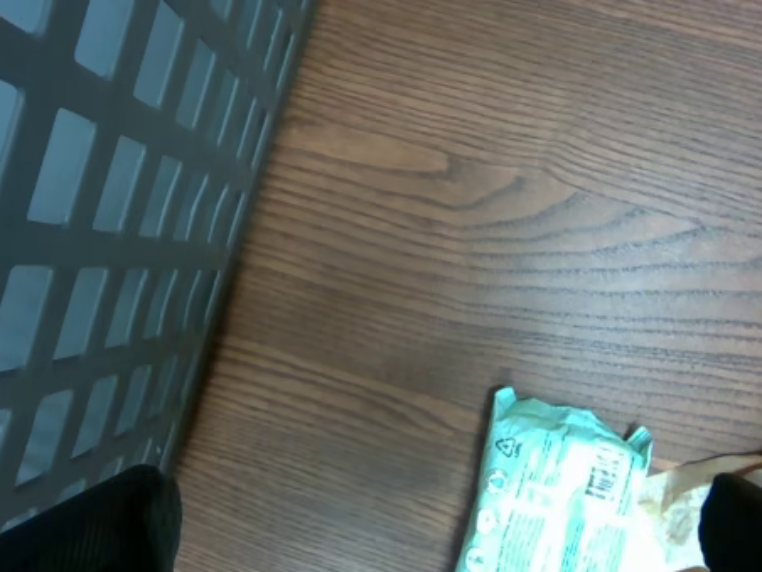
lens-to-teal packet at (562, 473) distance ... 25.7 cm
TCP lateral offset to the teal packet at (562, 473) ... right by 6.2 cm
